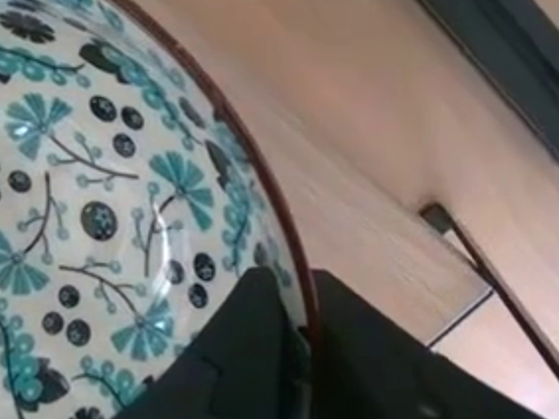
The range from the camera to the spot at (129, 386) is 14 cm.
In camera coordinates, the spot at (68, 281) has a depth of 15 cm.
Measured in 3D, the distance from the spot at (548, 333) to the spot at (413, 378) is 18 cm.
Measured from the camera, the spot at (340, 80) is 18 cm away.
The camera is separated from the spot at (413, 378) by 7 cm.
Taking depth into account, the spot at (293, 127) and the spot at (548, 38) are 7 cm apart.
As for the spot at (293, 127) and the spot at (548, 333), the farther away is the spot at (548, 333).
